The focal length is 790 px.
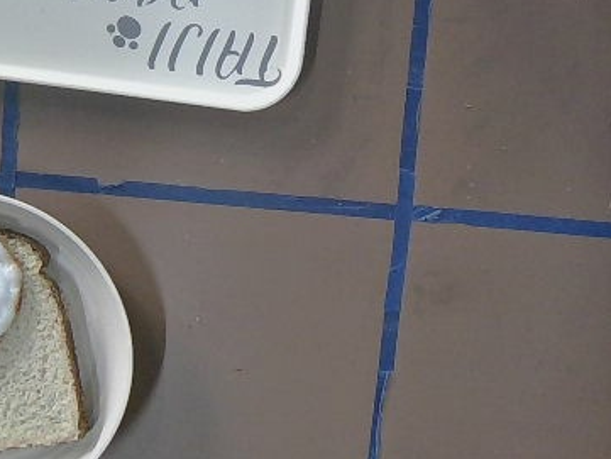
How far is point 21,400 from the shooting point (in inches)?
19.03

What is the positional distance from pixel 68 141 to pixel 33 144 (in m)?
0.022

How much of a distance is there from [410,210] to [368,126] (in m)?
0.059

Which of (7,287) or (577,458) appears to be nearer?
(7,287)

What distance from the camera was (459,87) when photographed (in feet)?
1.565

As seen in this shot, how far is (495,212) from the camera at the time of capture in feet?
1.599

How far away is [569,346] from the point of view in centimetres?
49.9

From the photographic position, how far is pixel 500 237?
0.490 metres

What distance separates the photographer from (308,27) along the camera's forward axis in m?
0.472

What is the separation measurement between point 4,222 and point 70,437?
0.444ft

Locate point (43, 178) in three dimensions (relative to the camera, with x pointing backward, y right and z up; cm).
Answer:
(-48.6, -16.1, 3.1)

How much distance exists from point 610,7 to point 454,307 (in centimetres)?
20.6

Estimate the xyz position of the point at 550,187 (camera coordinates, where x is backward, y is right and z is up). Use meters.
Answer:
(-0.485, 0.152, 0.026)

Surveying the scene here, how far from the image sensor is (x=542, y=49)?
0.474 metres

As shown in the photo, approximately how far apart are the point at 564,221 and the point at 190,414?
0.869ft

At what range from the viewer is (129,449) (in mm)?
508

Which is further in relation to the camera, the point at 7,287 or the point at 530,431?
the point at 530,431

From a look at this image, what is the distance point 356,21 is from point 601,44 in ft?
0.493

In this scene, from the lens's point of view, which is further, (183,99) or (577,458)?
(577,458)

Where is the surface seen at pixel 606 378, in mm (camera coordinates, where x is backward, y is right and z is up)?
(-501, 192, -95)

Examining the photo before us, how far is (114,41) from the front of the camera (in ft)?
1.552
